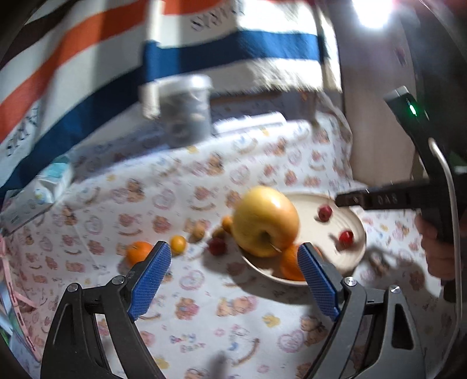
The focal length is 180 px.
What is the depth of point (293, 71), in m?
0.24
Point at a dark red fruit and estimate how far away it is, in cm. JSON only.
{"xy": [217, 246], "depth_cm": 25.6}
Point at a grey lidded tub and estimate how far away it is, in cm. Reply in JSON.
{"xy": [184, 108], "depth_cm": 23.7}
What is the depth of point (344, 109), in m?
0.36
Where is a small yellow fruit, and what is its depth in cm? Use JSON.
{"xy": [178, 244], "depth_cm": 26.3}
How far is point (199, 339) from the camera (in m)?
0.15
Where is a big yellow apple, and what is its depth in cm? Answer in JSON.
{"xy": [266, 222], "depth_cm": 19.7}
